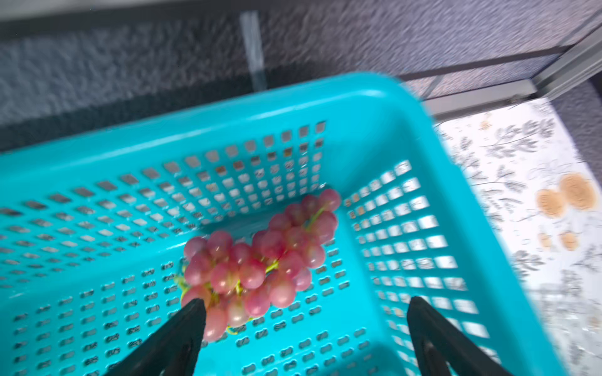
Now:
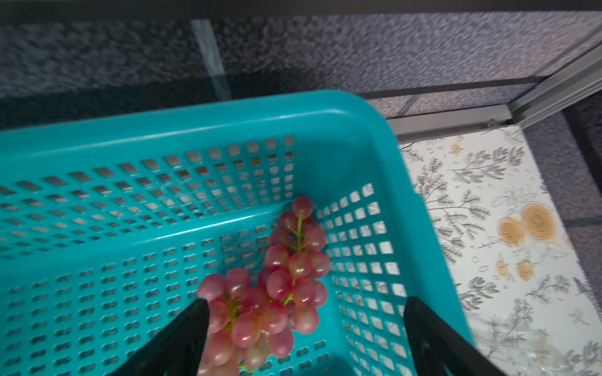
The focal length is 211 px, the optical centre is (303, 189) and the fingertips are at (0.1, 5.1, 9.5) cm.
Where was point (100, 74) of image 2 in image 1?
[153, 75]
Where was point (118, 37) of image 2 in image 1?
[173, 37]
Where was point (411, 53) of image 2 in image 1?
[439, 31]
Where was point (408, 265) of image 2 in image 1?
[457, 237]
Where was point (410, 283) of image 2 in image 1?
[460, 254]
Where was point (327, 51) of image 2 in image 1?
[360, 36]
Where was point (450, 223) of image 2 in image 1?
[486, 199]
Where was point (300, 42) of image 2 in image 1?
[336, 29]
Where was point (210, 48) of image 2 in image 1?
[253, 42]
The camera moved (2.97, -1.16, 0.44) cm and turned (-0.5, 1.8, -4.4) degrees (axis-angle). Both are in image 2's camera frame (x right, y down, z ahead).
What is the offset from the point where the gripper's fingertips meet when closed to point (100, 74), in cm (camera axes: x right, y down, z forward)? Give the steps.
Same point in image 1: (153, 75)
Lens distortion: small
With the camera's turn undone = (153, 75) rotated by (0.5, -1.8, 4.4) degrees = (152, 58)
Shift in x = 152 - 100 = 52 px
Pixels from centre = 152 - 303 = -151 px
Depth = (focal length * move right - pixels from centre * move ahead) / shift = (211 * 2.97 - (-151) * 0.44) / 52 = (626.67 - (-66.44)) / 52 = 693.11 / 52 = 13.3 cm
Right of the camera: about -12.9 cm
Down from the camera: about -6.8 cm
From the fingertips = (right, down, depth) - fingertips = (-12.9, -6.8, 13.3) - (0.1, 5.1, 9.5) = (-13.0, -11.9, 3.8) cm
Between the fingers? no
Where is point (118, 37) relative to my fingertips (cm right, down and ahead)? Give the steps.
Same point in image 1: (173, 37)
Lens distortion: small
With the camera's turn undone = (173, 37) rotated by (0.5, -1.8, 4.4) degrees = (175, 21)
Shift in x = 175 - 118 = 57 px
Pixels from centre = 175 - 303 = -128 px
Depth = (focal length * move right - pixels from centre * move ahead) / shift = (211 * 2.97 - (-128) * 0.44) / 57 = (626.67 - (-56.32)) / 57 = 682.99 / 57 = 12.0 cm
Right of the camera: about -10.6 cm
Down from the camera: about -8.1 cm
From the fingertips = (right, down, depth) - fingertips = (-10.6, -8.1, 12.0) - (0.1, 5.1, 9.5) = (-10.7, -13.2, 2.5) cm
Between the fingers? no
